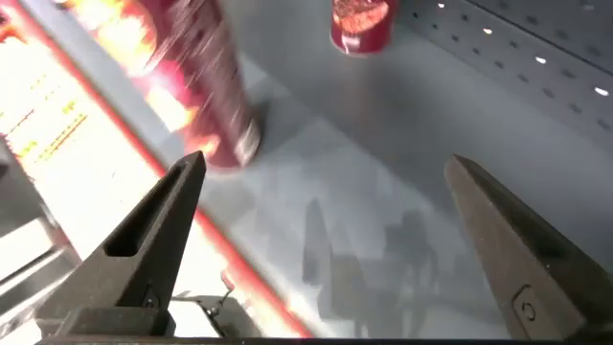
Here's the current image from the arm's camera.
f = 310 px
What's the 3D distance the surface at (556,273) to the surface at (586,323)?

1.2 cm

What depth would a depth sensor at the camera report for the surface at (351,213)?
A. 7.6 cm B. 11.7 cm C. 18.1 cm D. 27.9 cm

D

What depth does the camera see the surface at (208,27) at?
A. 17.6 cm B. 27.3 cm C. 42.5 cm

A

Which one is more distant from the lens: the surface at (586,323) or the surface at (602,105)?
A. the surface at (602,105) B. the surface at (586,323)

A

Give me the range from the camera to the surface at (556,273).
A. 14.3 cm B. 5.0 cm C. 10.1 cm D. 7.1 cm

D

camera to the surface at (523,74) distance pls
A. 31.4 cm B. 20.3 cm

A

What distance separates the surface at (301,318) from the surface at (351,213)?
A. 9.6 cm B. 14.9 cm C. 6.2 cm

A

